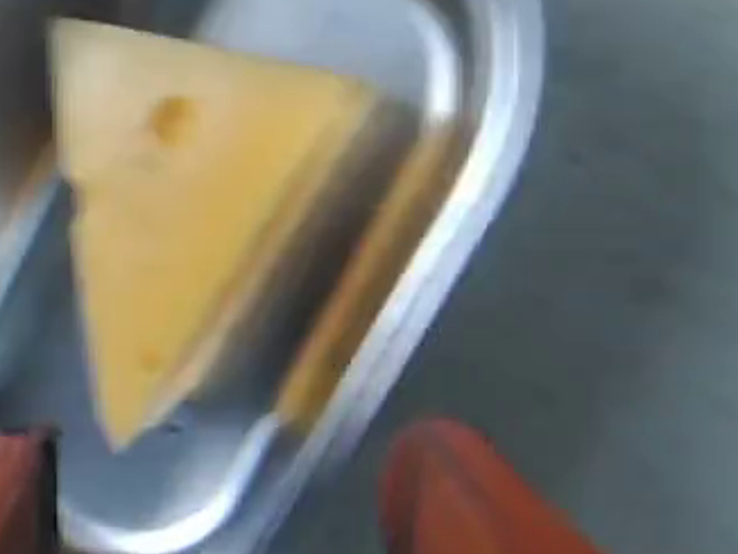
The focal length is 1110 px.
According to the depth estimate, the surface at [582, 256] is 0.195 m from the camera.
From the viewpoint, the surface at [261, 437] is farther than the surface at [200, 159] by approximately 0.028 m.
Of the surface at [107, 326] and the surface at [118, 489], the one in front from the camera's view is the surface at [107, 326].
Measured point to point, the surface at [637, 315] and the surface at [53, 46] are 0.109 m apart.
